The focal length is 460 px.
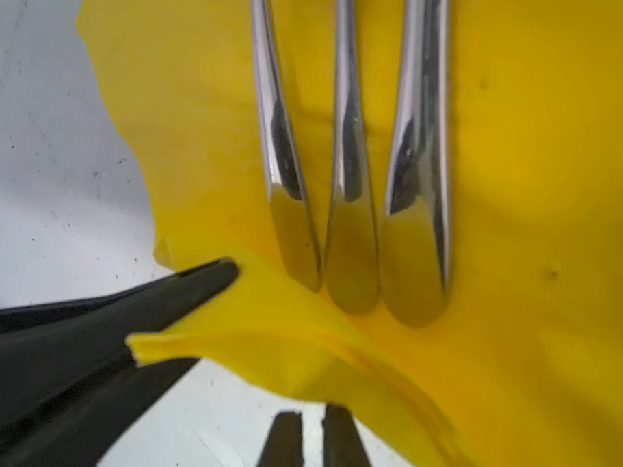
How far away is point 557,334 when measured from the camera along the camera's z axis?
0.302 ft

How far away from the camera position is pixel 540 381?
0.097 metres

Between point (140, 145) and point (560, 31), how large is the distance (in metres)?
0.147

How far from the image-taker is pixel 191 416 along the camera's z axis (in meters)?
0.206

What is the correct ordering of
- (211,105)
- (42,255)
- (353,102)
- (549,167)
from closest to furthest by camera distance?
(549,167) → (353,102) → (211,105) → (42,255)

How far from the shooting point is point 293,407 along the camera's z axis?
6.11 inches

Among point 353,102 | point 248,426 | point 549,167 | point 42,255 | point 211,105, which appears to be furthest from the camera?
point 42,255

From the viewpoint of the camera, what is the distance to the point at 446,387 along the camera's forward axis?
112 millimetres

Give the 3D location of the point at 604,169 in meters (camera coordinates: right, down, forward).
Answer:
(0.049, -0.011, 0.078)

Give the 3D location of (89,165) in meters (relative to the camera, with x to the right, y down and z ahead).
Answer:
(-0.104, -0.031, 0.214)

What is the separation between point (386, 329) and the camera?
119 millimetres

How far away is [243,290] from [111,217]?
13.3cm

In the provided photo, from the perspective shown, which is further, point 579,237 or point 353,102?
point 353,102

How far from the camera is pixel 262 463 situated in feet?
0.270

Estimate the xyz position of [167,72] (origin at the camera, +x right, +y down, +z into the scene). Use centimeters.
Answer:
(-4.9, -5.2, 15.2)

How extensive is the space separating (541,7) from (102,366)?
99 mm

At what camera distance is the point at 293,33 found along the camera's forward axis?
0.372ft

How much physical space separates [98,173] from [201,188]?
0.083 meters

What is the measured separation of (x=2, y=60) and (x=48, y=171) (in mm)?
73

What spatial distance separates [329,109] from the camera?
11.3 cm

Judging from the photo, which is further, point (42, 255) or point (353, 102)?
point (42, 255)
